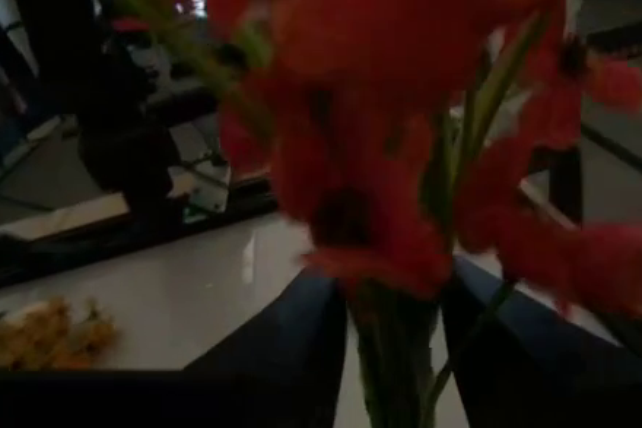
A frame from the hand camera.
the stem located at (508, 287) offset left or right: right by 0.7 inches
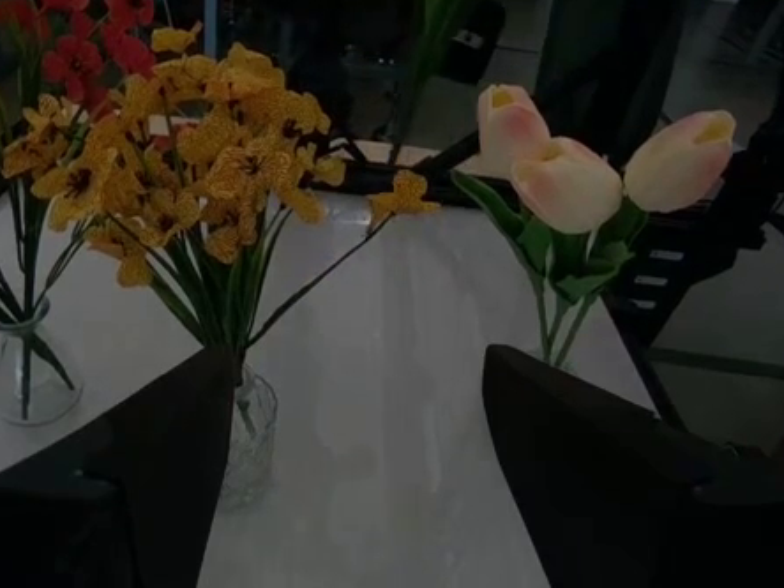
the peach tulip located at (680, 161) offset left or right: right by 5.2 inches
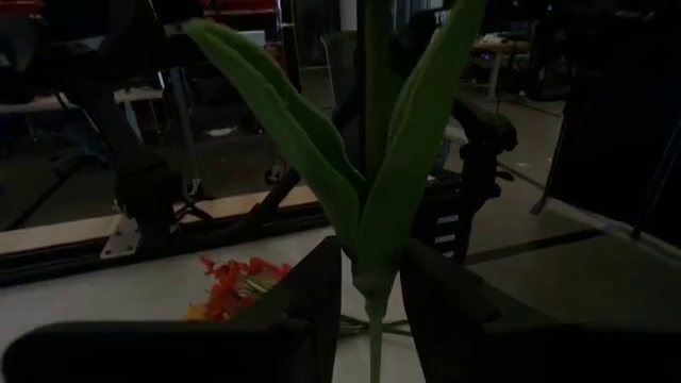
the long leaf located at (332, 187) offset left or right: left by 0.5 inches
